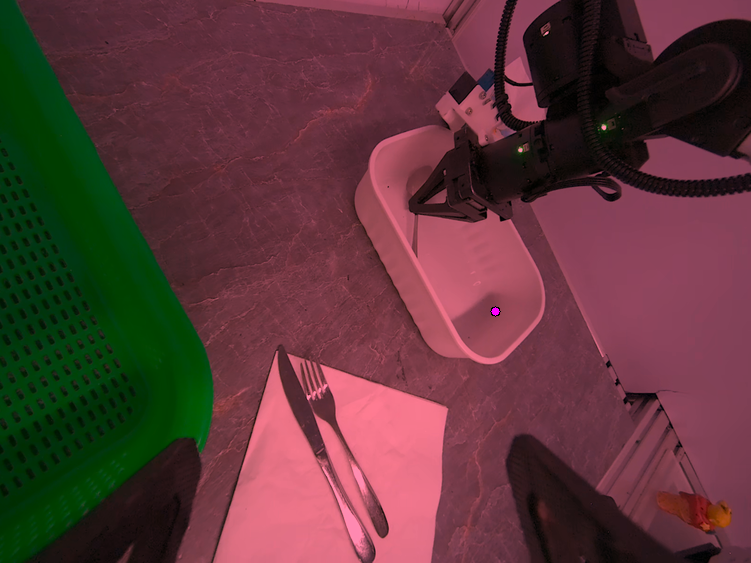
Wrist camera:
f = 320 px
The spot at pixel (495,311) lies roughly fifteen inches from the fingertips.
